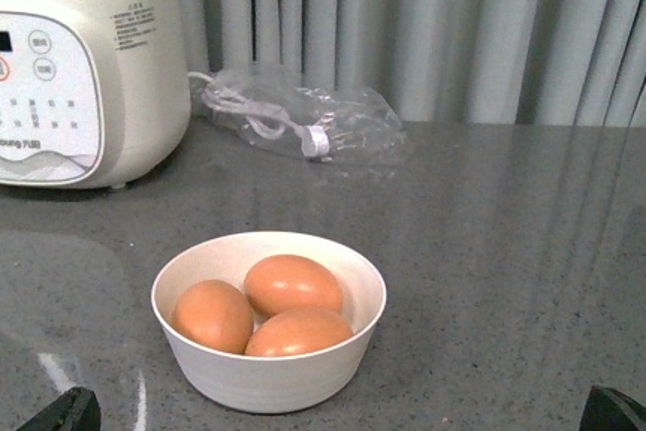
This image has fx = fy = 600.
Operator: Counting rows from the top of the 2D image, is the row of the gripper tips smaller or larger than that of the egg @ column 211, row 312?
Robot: The row number is larger for the gripper tips.
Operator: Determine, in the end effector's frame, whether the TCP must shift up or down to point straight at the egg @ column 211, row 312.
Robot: It's down.
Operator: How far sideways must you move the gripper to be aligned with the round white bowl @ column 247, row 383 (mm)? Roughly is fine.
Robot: Best guess: 24mm to the left.
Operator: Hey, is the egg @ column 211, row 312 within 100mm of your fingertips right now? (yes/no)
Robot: no
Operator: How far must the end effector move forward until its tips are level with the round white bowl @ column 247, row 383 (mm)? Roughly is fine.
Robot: Roughly 133mm ahead of the tips.
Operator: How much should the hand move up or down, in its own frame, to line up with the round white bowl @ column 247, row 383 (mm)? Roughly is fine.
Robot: The gripper should go 110mm down.
